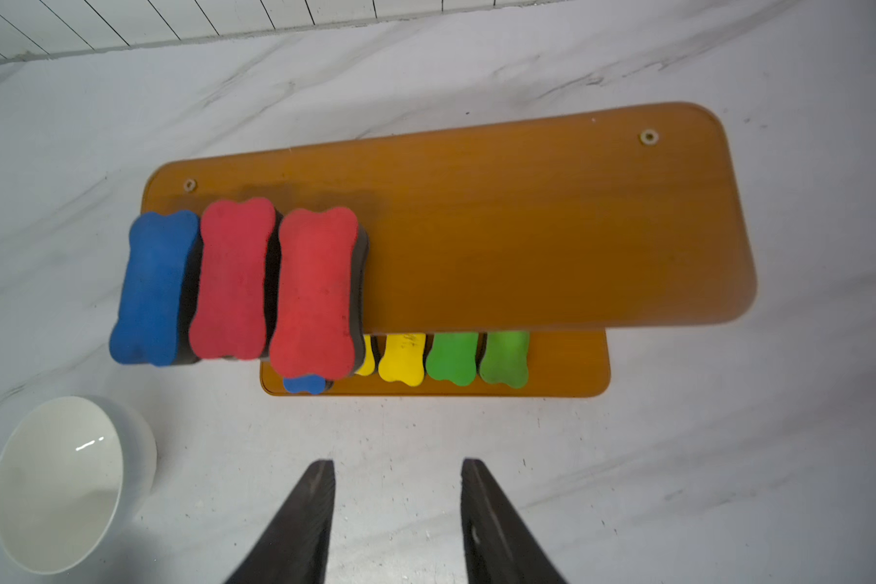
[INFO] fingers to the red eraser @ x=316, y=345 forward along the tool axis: 0.053 m.
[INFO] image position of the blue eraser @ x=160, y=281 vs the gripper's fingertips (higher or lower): Higher.
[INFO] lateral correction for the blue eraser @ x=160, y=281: Left.
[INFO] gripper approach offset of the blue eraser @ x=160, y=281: 0.079 m.
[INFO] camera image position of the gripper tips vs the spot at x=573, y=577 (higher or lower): Higher.
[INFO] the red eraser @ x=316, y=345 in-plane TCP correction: Left by 0.035 m / up by 0.006 m.
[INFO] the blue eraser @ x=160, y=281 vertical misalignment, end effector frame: Up by 0.022 m.
